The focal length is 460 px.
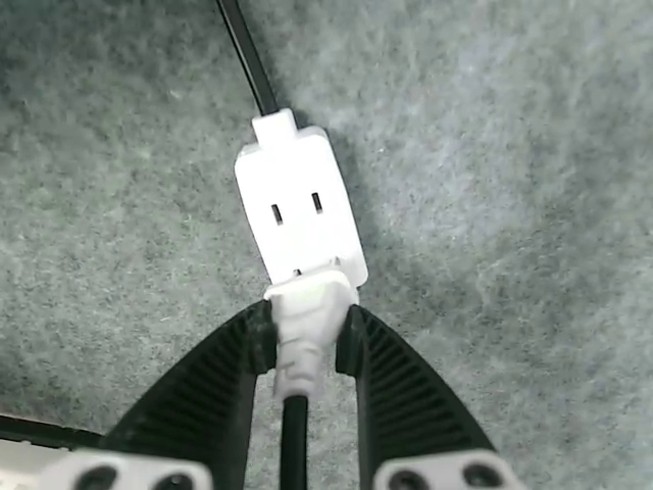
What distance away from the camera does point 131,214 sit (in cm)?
15.4

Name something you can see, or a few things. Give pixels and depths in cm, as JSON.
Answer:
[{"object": "white outlet socket", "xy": [296, 210], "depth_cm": 13.7}, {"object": "plug", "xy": [306, 320], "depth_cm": 12.5}]

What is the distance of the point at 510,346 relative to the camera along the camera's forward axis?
0.580ft

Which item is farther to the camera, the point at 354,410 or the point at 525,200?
the point at 354,410

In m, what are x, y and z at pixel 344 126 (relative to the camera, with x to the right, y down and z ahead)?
(0.007, -0.035, 0.141)

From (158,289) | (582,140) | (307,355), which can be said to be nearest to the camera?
(307,355)

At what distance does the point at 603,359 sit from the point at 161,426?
169mm

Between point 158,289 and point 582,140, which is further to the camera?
point 158,289

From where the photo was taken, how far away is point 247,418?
0.323ft

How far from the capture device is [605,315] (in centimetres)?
17.1

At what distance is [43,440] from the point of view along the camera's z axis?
19.3cm

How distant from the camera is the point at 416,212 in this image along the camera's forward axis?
0.503 ft

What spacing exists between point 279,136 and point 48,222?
0.282 ft

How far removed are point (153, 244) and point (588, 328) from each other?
0.527ft

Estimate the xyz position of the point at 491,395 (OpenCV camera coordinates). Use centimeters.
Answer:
(6.8, 6.3, 18.8)

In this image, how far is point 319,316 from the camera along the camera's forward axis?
0.125 meters

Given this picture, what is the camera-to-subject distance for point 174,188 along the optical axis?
0.150m

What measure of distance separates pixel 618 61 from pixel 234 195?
0.396 feet
